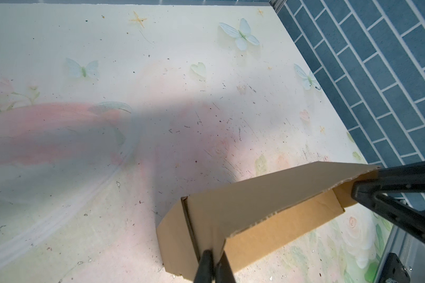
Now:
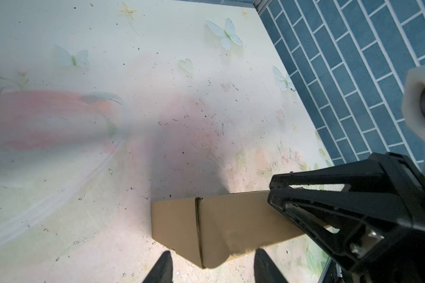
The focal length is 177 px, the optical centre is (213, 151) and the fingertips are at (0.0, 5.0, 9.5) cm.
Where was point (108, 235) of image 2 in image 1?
[114, 254]
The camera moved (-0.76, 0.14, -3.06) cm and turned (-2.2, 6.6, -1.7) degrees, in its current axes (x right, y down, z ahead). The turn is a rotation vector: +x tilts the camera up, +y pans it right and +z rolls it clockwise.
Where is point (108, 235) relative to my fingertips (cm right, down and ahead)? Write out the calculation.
Same point in image 1: (114, 254)
Lens distortion: small
Corrected for the turn = (114, 254) rotated by (2.2, -6.6, 1.7) degrees = (85, 249)
Disparity in x = 85 − 108 = -23 px
Pixels from centre = 85 − 213 = -128 px
Depth = (focal length × move right − pixels from centre × move ahead) / disparity = (177 × (-0.76) − (-128) × (-3.06)) / (-23) = (-134.52 − 391.68) / (-23) = -526.2 / (-23) = 22.9 cm
Right of the camera ≈ -13.6 cm
Down from the camera ≈ 10.1 cm
Offset = (right, down, depth) − fingertips = (-13.6, 10.1, 22.9) − (0.0, 5.0, 9.5) = (-13.6, 5.1, 13.4) cm
Would the fingertips close on that exact spot? no
